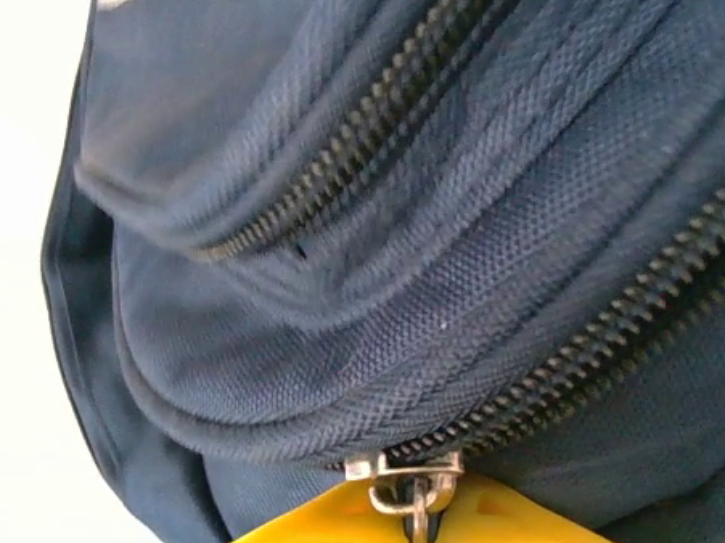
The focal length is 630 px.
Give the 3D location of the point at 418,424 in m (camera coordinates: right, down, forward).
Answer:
(0.007, 0.018, 0.073)

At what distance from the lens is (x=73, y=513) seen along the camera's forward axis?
1.045ft

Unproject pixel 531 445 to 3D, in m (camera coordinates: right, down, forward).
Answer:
(0.022, 0.023, 0.082)

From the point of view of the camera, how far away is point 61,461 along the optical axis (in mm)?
328

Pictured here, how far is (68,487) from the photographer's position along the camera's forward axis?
0.323 metres

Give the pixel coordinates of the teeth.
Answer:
[679,285]

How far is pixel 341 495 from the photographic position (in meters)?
0.083

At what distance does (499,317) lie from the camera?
0.220 feet

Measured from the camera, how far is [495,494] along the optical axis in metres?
0.082

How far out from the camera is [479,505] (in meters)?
0.079

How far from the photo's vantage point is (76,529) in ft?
1.038
